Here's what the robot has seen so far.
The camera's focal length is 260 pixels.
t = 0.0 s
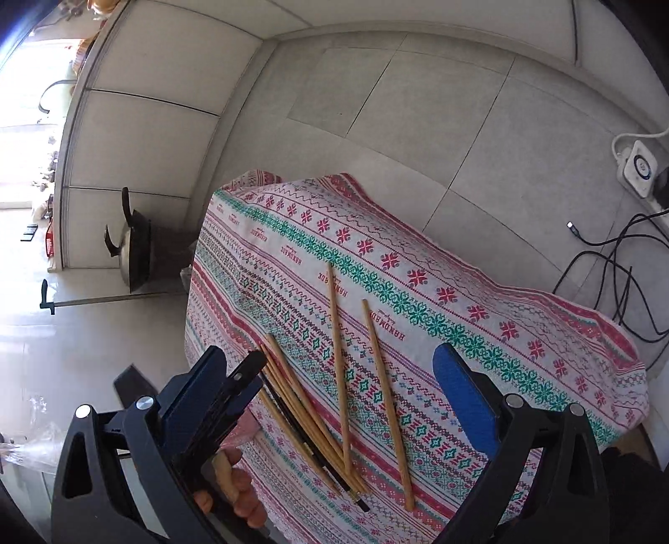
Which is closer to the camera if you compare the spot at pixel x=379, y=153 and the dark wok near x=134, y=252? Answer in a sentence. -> I'd say the spot at pixel x=379, y=153.
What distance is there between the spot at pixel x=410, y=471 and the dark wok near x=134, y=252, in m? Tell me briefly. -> About 0.981 m.
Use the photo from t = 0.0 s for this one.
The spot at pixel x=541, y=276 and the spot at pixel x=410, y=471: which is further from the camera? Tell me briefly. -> The spot at pixel x=541, y=276, by depth.
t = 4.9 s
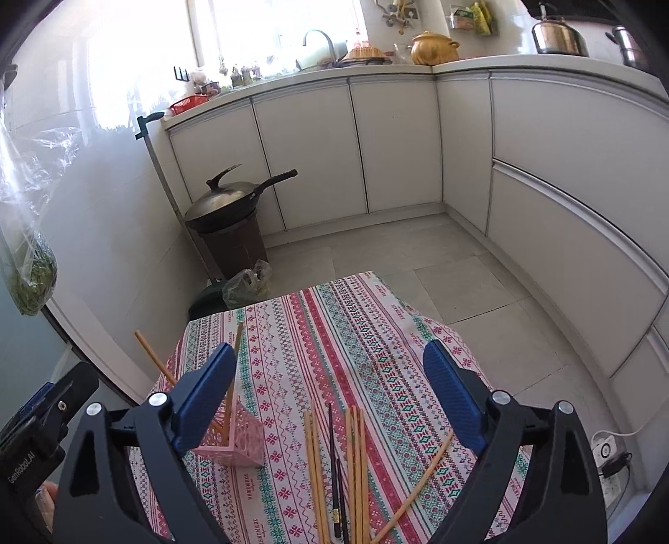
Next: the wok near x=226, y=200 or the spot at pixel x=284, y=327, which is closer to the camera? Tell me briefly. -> Should be the spot at pixel x=284, y=327.
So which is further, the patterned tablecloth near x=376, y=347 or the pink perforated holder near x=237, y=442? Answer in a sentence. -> That would be the patterned tablecloth.
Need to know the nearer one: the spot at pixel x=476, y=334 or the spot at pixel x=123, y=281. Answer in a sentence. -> The spot at pixel x=123, y=281 is closer to the camera.
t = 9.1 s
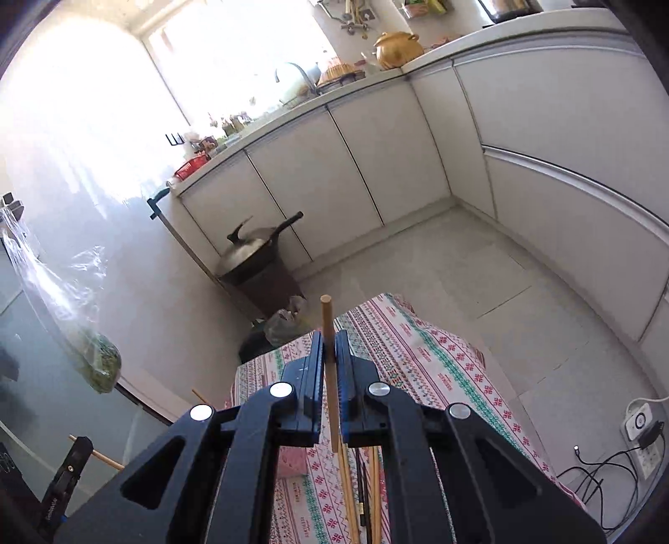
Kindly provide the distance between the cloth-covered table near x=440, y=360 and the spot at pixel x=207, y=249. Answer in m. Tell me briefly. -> Roughly 1.128 m.
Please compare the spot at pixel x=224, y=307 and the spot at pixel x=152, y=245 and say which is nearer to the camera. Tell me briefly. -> Going with the spot at pixel x=152, y=245.
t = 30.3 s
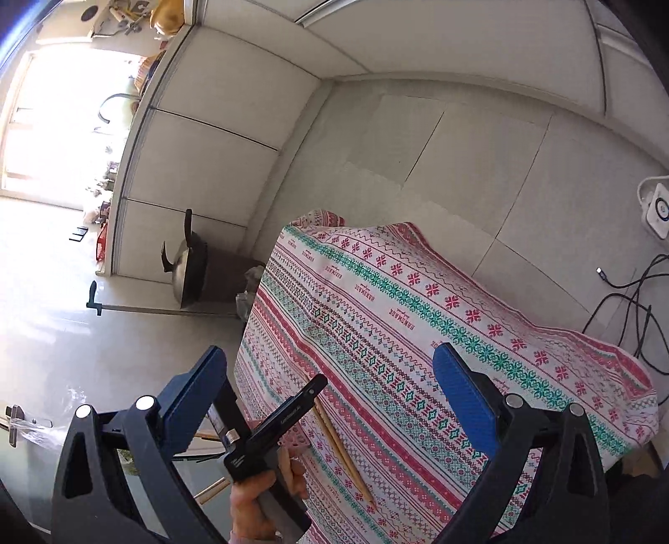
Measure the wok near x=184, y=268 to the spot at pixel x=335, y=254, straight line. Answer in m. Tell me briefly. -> About 0.723 m, straight-line.
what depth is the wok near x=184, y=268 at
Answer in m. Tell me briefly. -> Depth: 0.866 m.
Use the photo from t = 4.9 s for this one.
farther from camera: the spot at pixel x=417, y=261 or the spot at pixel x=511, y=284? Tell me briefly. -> The spot at pixel x=417, y=261.
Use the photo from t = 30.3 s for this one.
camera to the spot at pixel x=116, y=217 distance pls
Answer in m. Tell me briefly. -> 0.828 m from the camera.
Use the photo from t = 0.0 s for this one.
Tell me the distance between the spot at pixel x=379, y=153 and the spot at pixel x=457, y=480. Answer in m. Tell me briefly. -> Roughly 0.577 m.
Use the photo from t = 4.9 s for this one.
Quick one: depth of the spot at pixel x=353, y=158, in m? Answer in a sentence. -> It's 1.041 m away.
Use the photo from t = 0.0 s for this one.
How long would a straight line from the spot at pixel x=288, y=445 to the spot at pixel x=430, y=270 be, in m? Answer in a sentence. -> It's about 0.313 m.
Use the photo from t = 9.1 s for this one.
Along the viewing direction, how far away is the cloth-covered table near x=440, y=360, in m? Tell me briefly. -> About 0.413 m from the camera.
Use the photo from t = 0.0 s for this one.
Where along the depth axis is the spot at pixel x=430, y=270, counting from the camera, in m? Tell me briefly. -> About 0.201 m from the camera.
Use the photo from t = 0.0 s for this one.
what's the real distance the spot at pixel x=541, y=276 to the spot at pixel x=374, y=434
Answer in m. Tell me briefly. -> Somewhere around 0.348 m.
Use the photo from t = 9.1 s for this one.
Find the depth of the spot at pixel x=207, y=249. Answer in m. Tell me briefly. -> 1.163 m, roughly.
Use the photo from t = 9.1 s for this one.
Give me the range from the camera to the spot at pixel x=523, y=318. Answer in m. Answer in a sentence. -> It's about 0.615 m away.
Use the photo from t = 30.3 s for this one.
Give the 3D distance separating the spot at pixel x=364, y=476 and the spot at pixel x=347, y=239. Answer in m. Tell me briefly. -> roughly 0.361 m
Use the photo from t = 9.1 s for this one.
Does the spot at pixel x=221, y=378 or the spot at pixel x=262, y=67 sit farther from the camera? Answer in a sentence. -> The farther one is the spot at pixel x=262, y=67.
